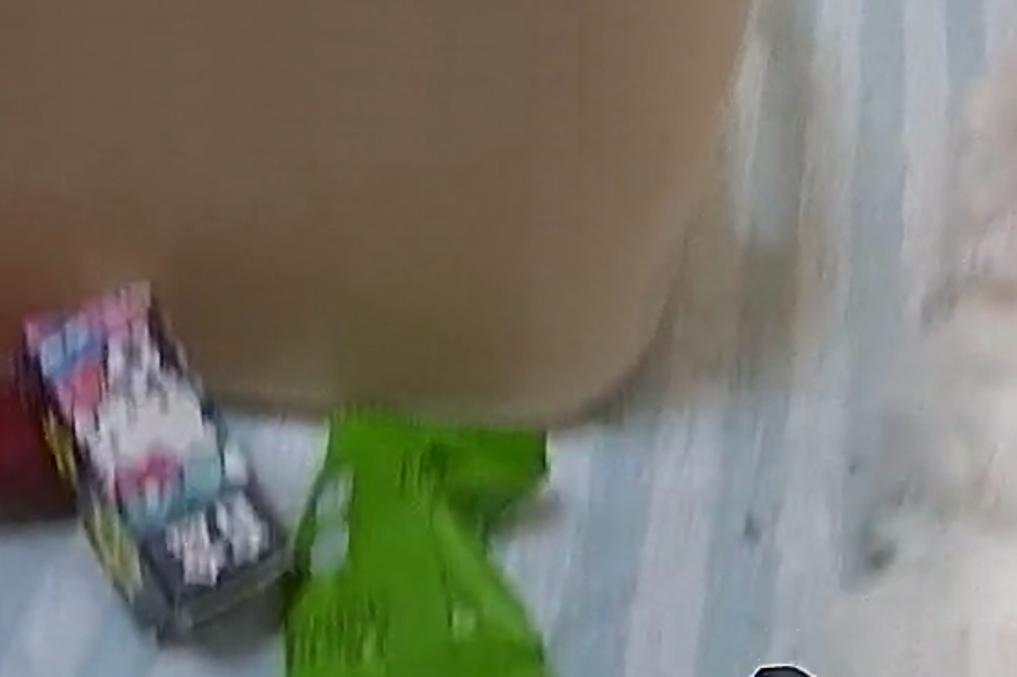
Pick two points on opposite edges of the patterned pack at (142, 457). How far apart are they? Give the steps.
Physical size ≈ 5.5 cm
Opposite edges: (61, 315), (232, 615)
Size in the image = √((232 − 61)² + (615 − 315)²) = 345 px
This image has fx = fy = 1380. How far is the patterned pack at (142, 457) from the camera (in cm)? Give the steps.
Depth = focal length × physical size ÷ size in the image = 1380 × 5.5 ÷ 345 = 22.0 cm
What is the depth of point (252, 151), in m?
0.21
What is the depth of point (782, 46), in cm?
33.5
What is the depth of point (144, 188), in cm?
21.5
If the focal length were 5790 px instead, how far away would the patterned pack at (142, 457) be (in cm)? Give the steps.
Depth = focal length × physical size ÷ size in the image = 5790 × 5.5 ÷ 345 = 92.3 cm
